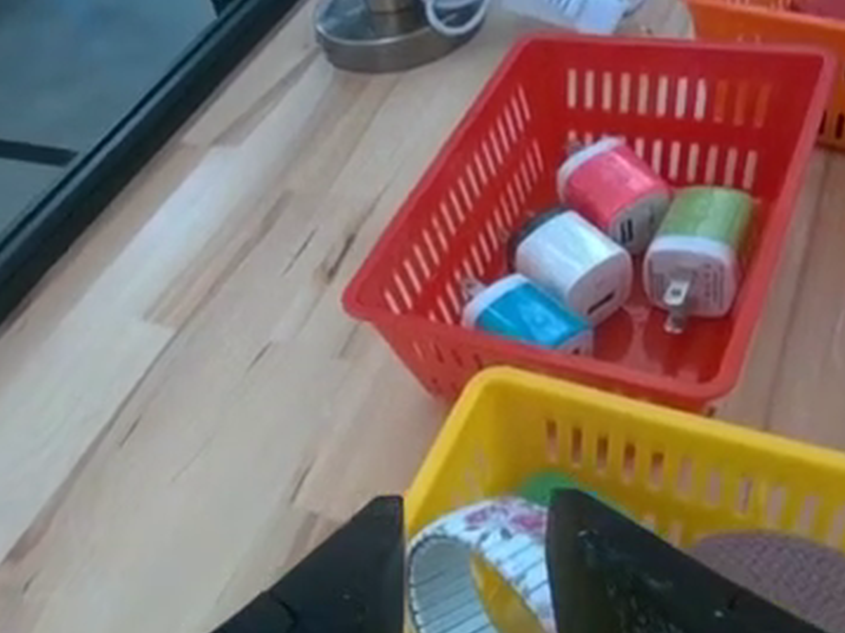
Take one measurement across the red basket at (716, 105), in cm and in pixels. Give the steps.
Real size ≈ 11.5 cm
Opposite edges: (399, 211), (786, 230)
Size in the image = √((786 − 399)² + (230 − 211)²) = 387 px
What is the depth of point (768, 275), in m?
0.20
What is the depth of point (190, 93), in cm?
42.9
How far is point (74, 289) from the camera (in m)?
0.36
